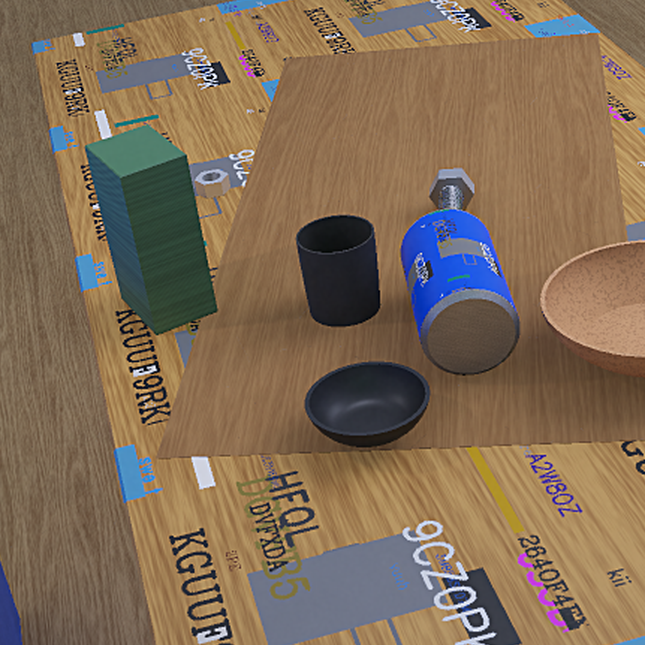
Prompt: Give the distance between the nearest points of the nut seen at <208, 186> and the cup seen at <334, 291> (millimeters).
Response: about 203 mm

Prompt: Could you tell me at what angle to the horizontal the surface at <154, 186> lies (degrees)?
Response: about 90°

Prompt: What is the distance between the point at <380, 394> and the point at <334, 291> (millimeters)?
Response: about 105 mm

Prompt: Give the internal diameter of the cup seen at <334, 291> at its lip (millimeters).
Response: about 53 mm

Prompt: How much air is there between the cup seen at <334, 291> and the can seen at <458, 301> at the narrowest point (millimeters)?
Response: about 17 mm

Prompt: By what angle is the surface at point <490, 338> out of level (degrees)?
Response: about 90°

